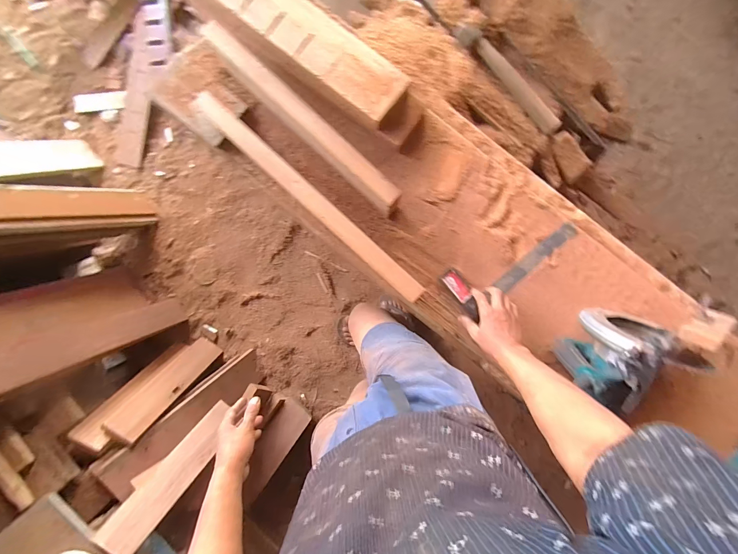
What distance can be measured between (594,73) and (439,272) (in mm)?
699

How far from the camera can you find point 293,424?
50.32 inches

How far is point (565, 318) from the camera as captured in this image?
2.334ft

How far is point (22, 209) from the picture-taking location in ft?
3.187

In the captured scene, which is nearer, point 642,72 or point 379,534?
point 379,534

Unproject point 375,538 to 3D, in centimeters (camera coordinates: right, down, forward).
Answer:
(0.5, 21.8, 26.8)

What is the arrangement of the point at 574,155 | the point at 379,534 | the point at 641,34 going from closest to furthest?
the point at 379,534
the point at 574,155
the point at 641,34

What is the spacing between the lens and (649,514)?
0.219 m

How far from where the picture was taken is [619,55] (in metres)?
1.550

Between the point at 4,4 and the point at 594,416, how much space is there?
2279mm

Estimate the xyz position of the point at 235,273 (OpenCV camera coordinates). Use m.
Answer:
(-0.565, -0.013, 1.365)

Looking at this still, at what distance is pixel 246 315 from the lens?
136.4cm

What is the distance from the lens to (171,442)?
1085 mm

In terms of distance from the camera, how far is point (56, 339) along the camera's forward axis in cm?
108.1

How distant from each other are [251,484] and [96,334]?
79.5cm

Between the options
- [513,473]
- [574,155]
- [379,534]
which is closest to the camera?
[379,534]

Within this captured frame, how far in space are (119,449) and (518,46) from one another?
1626 millimetres

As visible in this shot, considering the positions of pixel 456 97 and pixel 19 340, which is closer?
pixel 456 97

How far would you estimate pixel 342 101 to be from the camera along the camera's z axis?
25.43 inches

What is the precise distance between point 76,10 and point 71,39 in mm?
129

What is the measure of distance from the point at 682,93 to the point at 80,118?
2665 mm

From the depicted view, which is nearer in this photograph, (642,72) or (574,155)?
(574,155)

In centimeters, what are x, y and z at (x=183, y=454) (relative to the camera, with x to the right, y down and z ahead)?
(-58.8, 56.4, 102.0)
